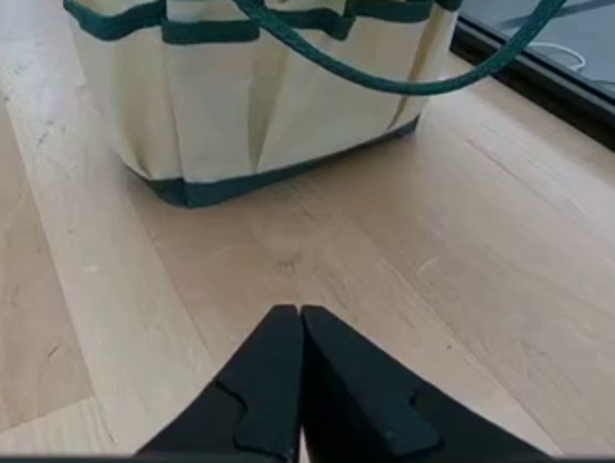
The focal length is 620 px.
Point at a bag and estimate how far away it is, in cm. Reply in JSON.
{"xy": [258, 64], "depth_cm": 26.8}
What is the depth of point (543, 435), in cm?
21.4
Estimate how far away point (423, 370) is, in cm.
23.7
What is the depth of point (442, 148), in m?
0.350
